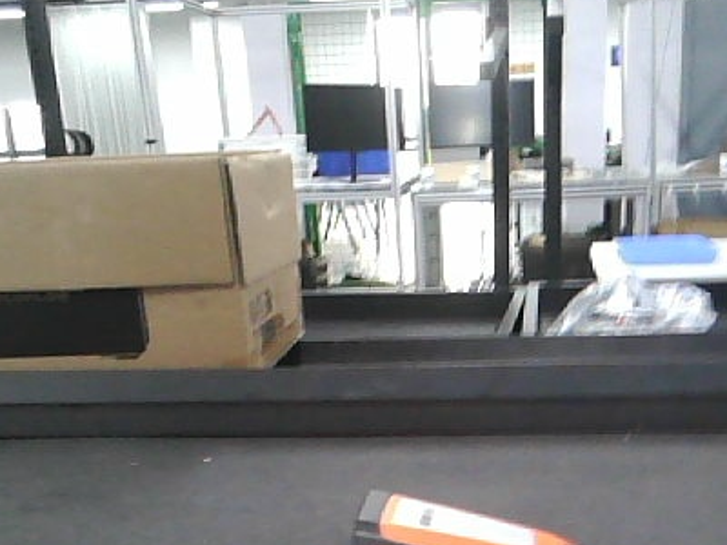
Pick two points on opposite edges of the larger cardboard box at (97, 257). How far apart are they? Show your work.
Actual span ≈ 23.0 cm
Opposite edges: (96, 160), (100, 367)
Span in pixels = √((100 − 96)² + (367 − 160)²) = 207 px
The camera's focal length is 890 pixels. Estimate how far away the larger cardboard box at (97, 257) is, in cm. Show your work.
Depth = focal length × actual span ÷ span in pixels = 890 × 23.0 ÷ 207 = 98.9 cm
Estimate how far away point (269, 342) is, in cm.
110.3
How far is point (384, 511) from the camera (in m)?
0.344
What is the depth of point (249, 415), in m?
0.989
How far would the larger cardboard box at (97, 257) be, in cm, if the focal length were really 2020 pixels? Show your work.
Depth = focal length × actual span ÷ span in pixels = 2020 × 23.0 ÷ 207 = 224.4 cm
